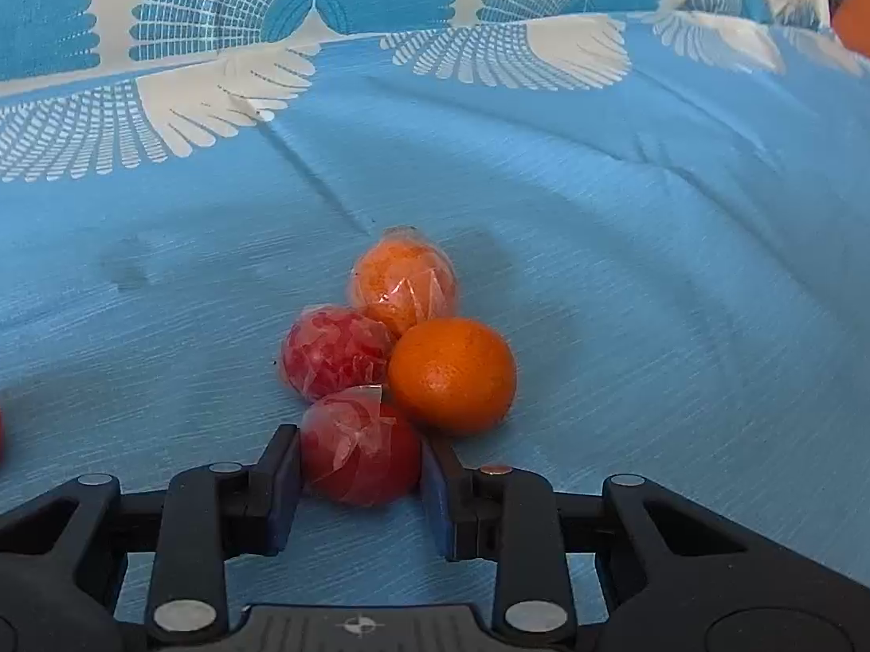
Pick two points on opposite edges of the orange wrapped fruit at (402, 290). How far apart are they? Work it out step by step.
Actual span ≈ 3.0 cm
Endpoints: (378, 321), (437, 248)
Span in pixels = sqrt((437 - 378)^2 + (321 - 248)^2) = 94 px
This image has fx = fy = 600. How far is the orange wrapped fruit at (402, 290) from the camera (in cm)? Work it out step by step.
Distance = focal length * actual span / span in pixels = 600 * 3.0 / 94 = 19.1 cm
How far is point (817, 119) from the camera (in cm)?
40.2
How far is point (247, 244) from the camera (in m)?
0.233
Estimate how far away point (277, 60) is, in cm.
39.2
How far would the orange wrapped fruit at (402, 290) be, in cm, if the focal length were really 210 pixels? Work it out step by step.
Distance = focal length * actual span / span in pixels = 210 * 3.0 / 94 = 6.7 cm
